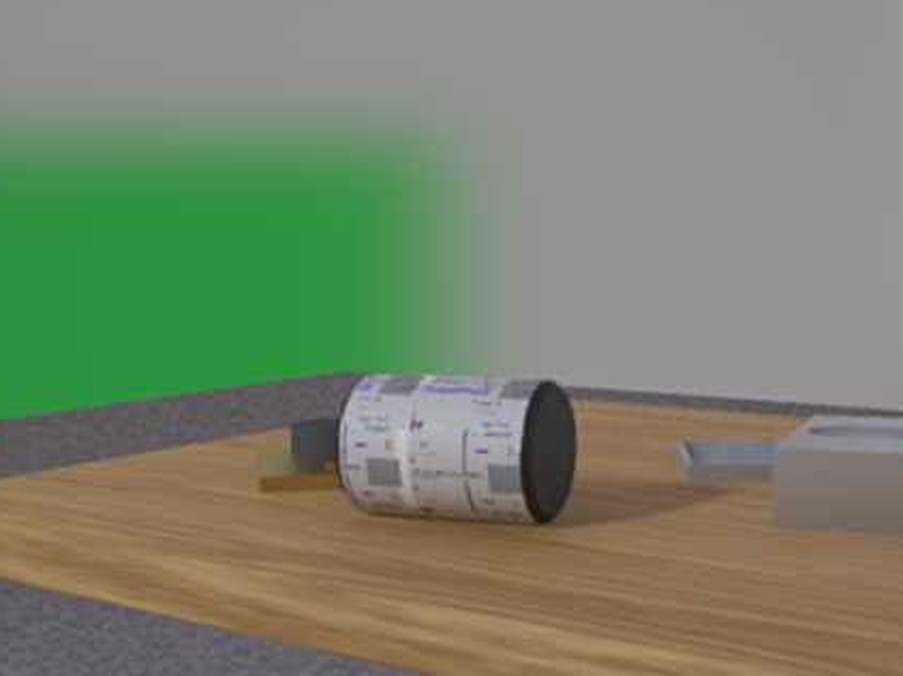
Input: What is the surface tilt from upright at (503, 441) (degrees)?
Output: 16
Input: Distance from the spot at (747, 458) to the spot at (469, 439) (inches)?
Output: 10
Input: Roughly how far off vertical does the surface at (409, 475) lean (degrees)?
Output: 16
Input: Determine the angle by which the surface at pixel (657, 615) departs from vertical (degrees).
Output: 90
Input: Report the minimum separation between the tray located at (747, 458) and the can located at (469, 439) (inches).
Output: 4
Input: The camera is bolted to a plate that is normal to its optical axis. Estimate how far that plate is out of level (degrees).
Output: 85
